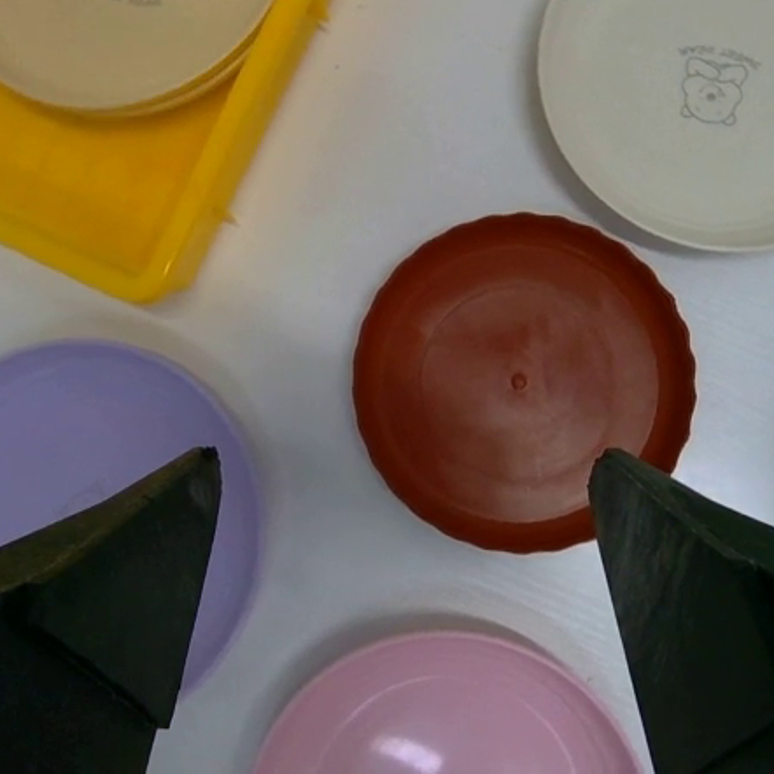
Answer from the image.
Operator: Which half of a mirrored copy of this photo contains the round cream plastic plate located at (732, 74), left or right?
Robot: left
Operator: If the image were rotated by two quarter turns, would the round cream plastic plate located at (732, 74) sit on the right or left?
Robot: left
